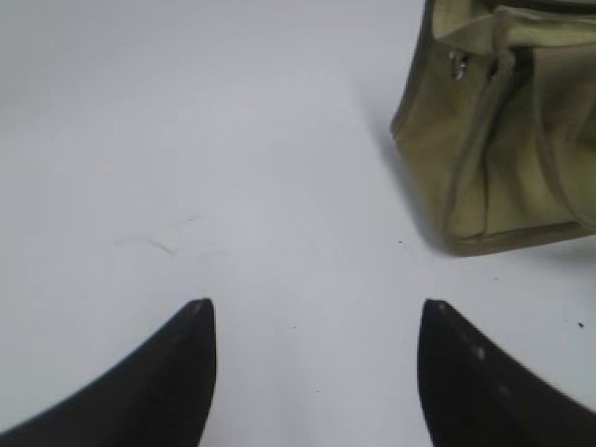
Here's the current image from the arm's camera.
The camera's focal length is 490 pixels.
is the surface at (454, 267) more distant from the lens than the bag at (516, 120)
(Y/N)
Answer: Y
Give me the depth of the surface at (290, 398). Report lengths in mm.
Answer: I'd say 347 millimetres.
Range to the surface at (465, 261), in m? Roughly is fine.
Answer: 0.41 metres.
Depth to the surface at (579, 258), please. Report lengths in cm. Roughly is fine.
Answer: That's 41 centimetres.
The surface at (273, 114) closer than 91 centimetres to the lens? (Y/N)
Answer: Y
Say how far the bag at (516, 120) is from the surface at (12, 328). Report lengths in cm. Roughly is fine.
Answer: About 40 centimetres, straight-line.
